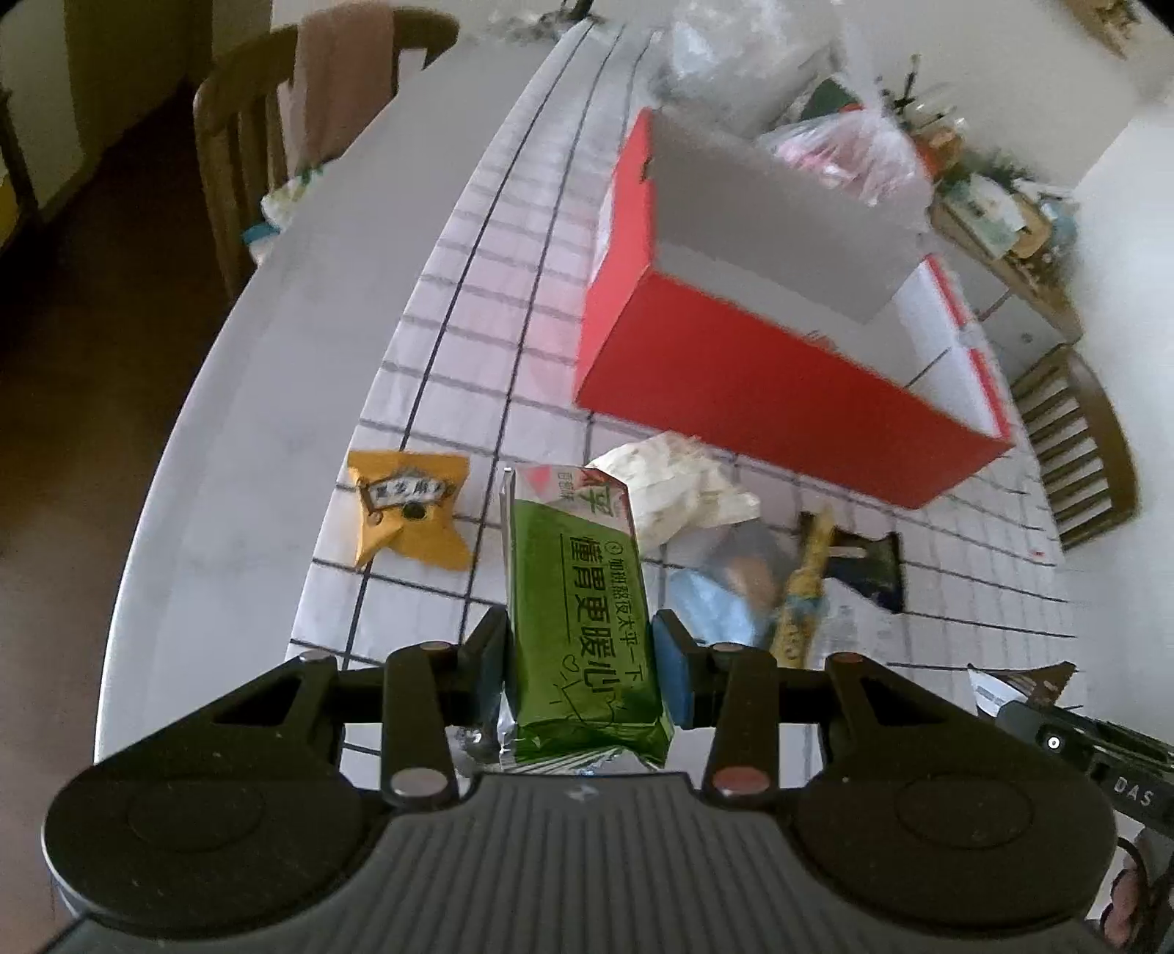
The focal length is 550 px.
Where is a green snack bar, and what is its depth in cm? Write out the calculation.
Position in the image: (583, 624)
Endpoints: (509, 616), (649, 613)
Apparent size = √((649 − 509)² + (616 − 613)²) = 140 px
True size ≈ 3.5 cm
Distance from the camera = focal length × true size ÷ apparent size = 550 × 3.5 ÷ 140 = 13.8 cm
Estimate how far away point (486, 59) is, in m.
0.54
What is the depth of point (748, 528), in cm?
30.2
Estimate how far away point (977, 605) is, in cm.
35.7
